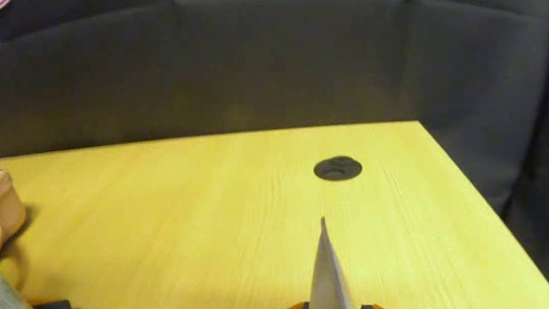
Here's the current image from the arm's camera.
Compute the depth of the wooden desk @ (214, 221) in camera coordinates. 29.8 centimeters
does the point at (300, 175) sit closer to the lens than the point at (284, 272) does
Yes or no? No
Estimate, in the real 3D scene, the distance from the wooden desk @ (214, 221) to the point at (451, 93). 38.1 centimeters
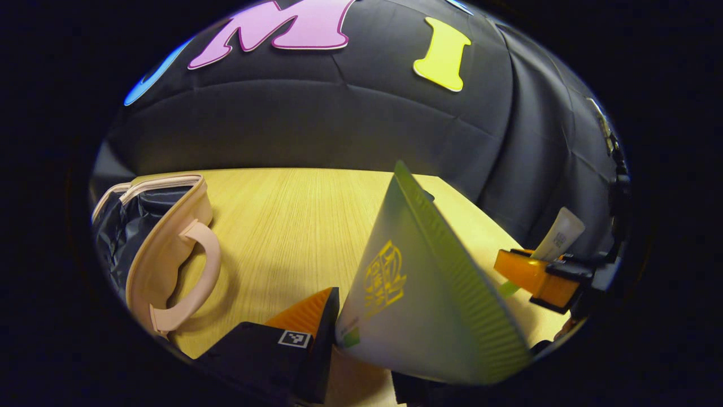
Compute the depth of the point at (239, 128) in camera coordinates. 29.2 centimeters
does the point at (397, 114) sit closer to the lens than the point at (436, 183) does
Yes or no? Yes
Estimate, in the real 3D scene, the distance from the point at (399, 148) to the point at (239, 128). 37.5 centimeters
